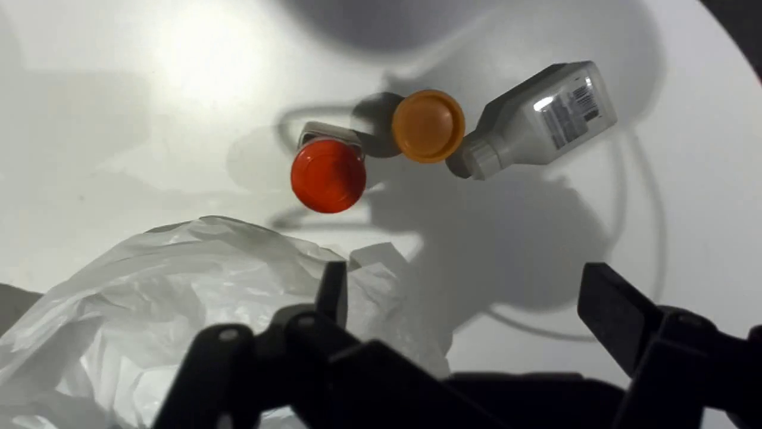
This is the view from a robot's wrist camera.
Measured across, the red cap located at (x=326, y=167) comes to 46 mm.
